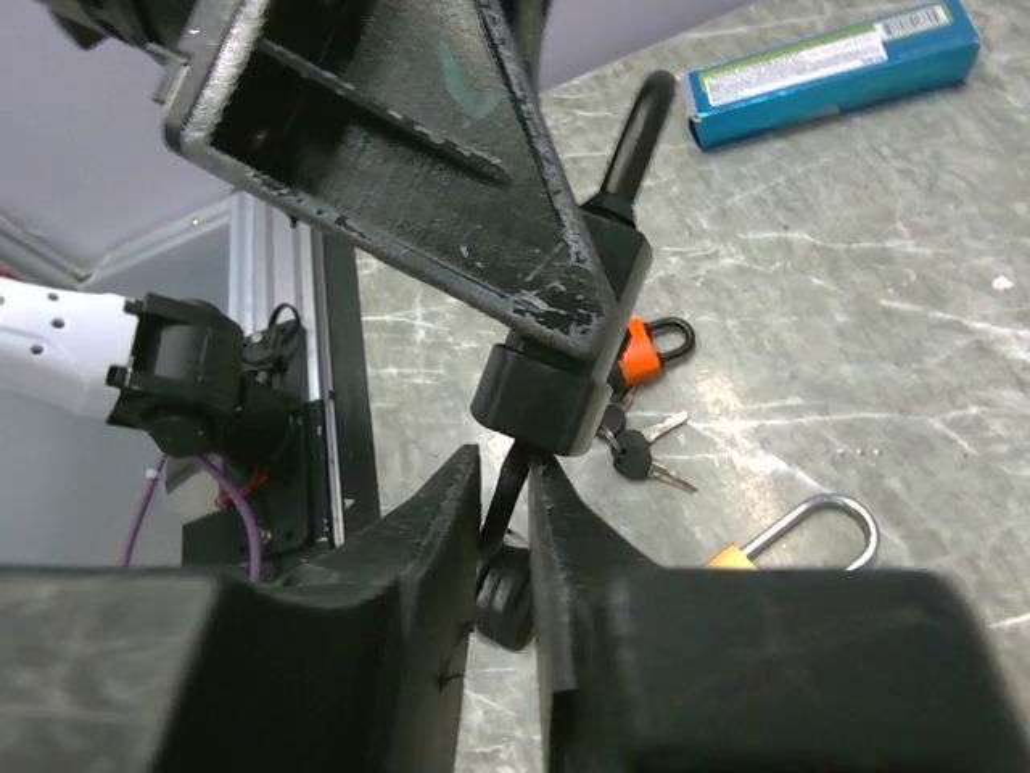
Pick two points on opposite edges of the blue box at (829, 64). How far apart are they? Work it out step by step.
Actual span ≈ 5.5 cm
Edges: (822, 36), (841, 111)
Span in pixels = √((841 − 822)² + (111 − 36)²) = 77 px
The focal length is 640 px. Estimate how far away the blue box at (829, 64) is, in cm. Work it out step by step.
Distance from the camera = focal length × actual span / span in pixels = 640 × 5.5 / 77 = 45.7 cm
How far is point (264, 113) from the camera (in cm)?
11.6
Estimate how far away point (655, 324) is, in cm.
43.8
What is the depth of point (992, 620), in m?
0.32
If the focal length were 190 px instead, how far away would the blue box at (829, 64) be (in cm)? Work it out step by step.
Distance from the camera = focal length × actual span / span in pixels = 190 × 5.5 / 77 = 13.6 cm
